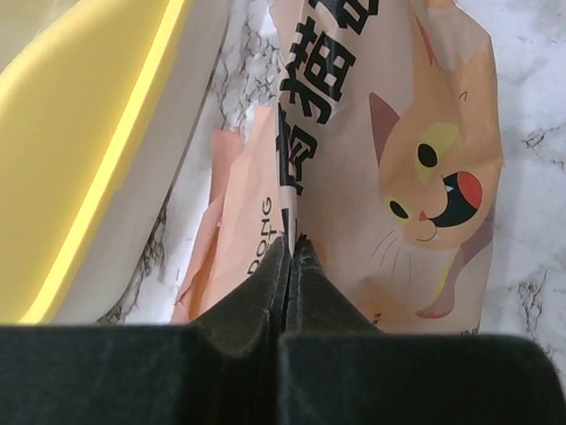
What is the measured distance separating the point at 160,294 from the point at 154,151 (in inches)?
4.19

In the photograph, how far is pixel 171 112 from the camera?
0.320 meters

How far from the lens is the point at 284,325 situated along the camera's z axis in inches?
3.37

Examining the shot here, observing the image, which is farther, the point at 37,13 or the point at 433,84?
the point at 37,13

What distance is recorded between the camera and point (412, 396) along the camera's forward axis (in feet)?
0.102

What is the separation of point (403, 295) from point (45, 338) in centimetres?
15.1

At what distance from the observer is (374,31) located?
0.497 feet

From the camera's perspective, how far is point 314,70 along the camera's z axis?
0.474 ft

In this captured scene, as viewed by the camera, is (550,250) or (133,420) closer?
(133,420)

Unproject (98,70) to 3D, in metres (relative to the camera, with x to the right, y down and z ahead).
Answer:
(-0.107, -0.083, 0.268)

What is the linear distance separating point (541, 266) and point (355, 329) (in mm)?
214

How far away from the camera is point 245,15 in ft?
1.243

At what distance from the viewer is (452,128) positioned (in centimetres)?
18.0

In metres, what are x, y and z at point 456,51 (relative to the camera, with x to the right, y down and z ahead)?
(0.073, -0.068, 0.185)

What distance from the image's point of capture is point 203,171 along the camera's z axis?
1.172 feet

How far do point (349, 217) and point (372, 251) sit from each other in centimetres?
1.6

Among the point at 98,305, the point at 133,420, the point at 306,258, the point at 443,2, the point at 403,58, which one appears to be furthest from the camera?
the point at 98,305

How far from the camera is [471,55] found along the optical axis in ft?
0.613

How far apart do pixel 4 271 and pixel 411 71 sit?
0.234 metres

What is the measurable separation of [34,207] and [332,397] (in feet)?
0.876

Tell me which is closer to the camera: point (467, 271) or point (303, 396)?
point (303, 396)

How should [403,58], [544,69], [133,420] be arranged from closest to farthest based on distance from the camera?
1. [133,420]
2. [403,58]
3. [544,69]

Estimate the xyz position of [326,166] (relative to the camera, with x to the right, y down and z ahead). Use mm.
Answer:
(15, -16, 152)
